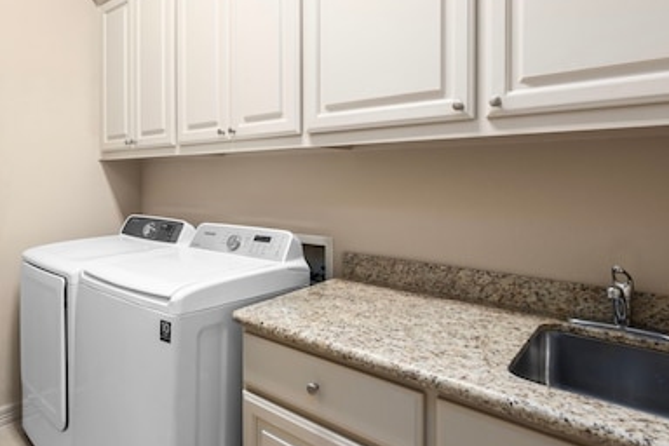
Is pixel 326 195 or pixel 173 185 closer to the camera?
pixel 326 195

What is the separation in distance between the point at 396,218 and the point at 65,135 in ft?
6.02

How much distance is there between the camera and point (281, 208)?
2021 mm

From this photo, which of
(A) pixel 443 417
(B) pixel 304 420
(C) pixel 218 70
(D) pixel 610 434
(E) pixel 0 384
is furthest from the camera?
(E) pixel 0 384

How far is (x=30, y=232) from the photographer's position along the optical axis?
83.0 inches

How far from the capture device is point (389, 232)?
174cm

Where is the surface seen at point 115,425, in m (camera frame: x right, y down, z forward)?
(-0.73, 0.66, 1.42)

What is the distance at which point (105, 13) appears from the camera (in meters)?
2.22

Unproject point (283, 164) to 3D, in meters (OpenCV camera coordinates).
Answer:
(-0.25, -0.27, 2.00)

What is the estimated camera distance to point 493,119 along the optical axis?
1.19 m

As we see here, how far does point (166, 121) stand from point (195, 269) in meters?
0.84

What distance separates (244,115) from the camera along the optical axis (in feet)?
5.45

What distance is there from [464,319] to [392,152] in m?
0.66

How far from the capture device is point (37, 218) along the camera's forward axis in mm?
2132

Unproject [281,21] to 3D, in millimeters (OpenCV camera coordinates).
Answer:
(-198, -724, 1508)

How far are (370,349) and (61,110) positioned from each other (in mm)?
2116

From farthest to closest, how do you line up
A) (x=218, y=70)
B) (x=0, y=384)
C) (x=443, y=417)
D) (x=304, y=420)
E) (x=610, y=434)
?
(x=0, y=384)
(x=218, y=70)
(x=304, y=420)
(x=443, y=417)
(x=610, y=434)

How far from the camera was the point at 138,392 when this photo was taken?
52.4 inches

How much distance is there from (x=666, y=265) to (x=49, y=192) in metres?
2.55

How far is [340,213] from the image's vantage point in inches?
72.9

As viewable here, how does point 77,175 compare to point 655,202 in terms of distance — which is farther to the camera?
point 77,175

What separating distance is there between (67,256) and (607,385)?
6.24 ft

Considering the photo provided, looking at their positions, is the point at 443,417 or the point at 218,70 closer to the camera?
the point at 443,417
